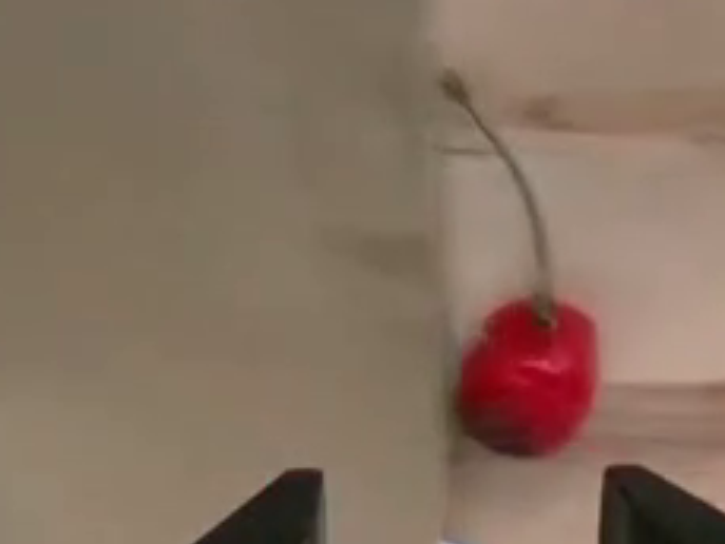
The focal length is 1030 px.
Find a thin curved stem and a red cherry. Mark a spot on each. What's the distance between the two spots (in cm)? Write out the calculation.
Thin curved stem: pixel (447, 80), depth ~ 13.5 cm
Red cherry: pixel (533, 358), depth ~ 13.7 cm
Difference in the image plane ~ 3.8 cm
Depth difference = 13.7 - 13.5 = 0.2 cm
Total distance = sqrt(difference in the image plane**2 + depth difference**2) = sqrt(3.8**2 + 0.2**2) = 3.8 cm
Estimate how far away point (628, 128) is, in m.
0.135
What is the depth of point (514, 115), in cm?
13.6
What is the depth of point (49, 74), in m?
0.141
